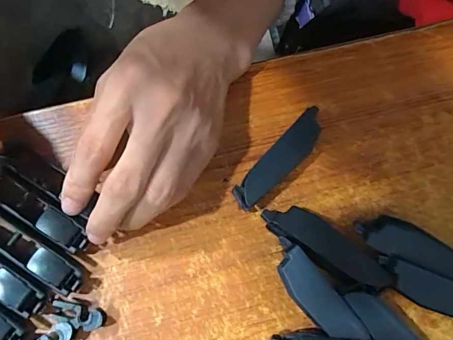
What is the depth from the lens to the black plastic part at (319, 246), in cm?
21.1
